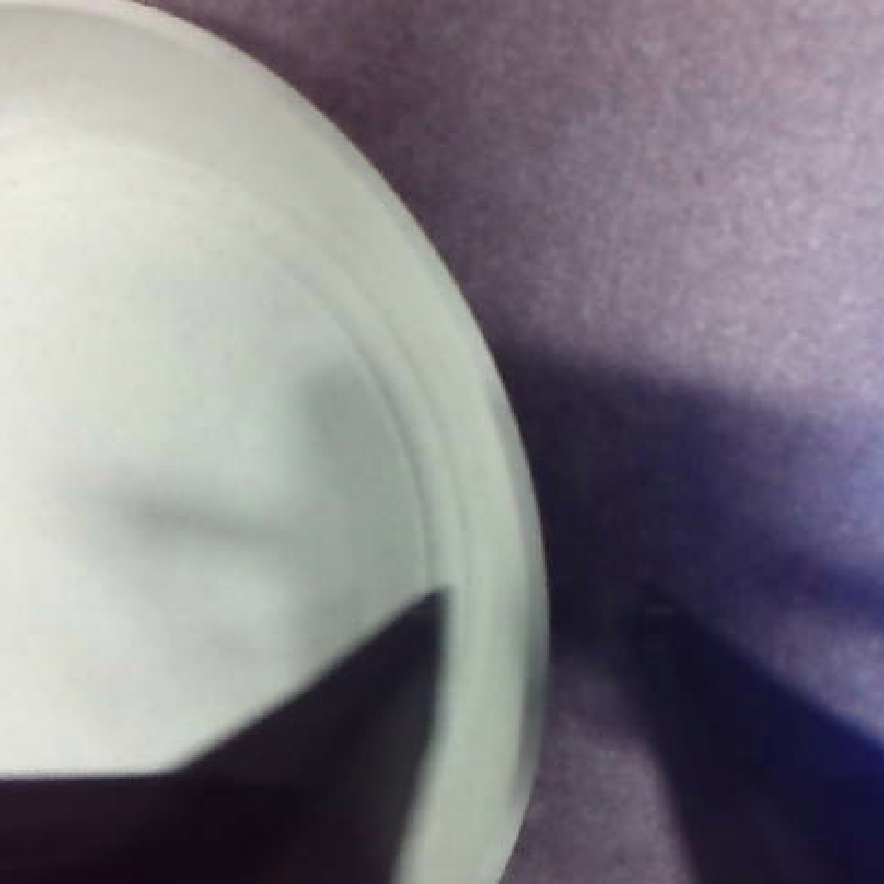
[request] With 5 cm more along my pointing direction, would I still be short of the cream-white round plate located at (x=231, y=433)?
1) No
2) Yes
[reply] 1
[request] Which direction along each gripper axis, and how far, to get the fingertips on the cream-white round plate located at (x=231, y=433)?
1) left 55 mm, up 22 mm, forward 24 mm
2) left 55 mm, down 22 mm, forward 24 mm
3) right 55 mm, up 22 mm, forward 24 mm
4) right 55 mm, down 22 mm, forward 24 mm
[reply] 1
